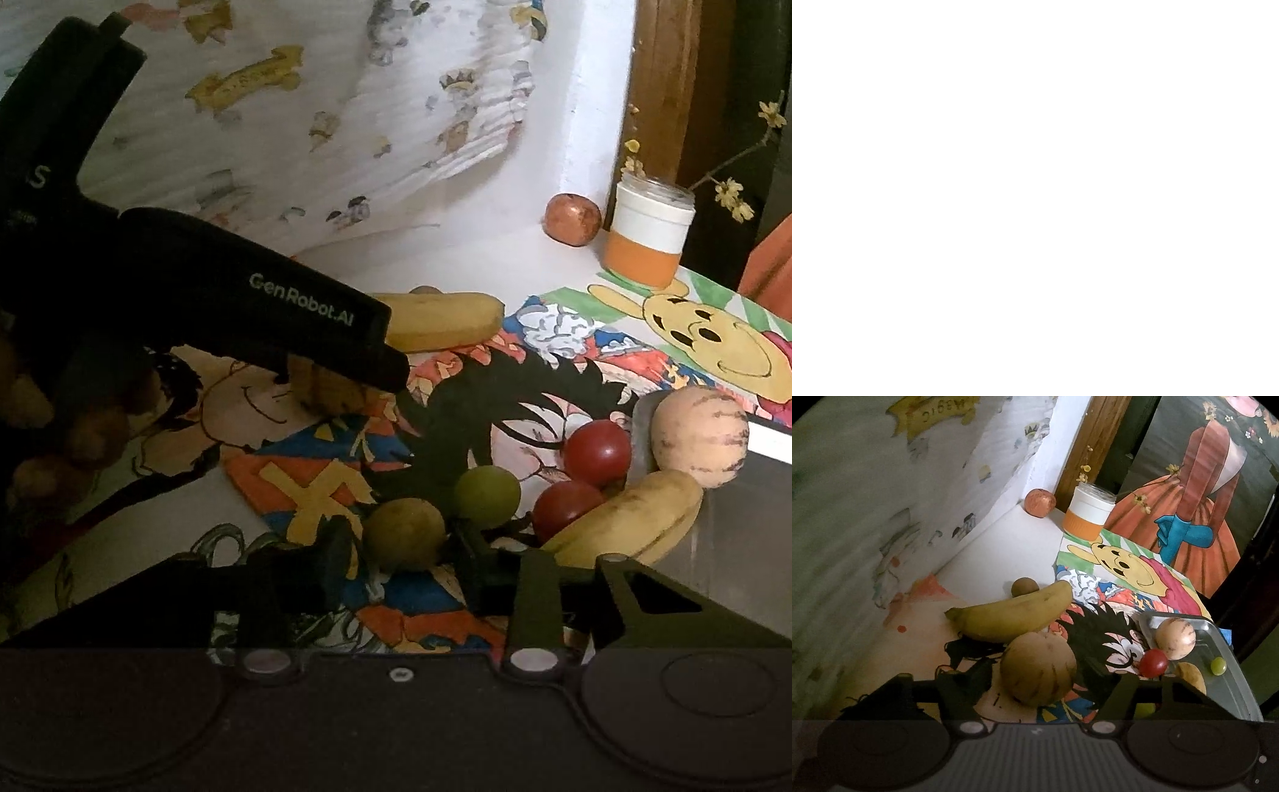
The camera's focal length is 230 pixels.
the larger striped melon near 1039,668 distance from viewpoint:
13 cm
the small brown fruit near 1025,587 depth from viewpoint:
22 cm
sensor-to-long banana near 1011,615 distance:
18 cm
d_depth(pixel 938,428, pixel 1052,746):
2 cm
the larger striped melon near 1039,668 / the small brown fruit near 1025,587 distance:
11 cm
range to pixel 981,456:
16 cm
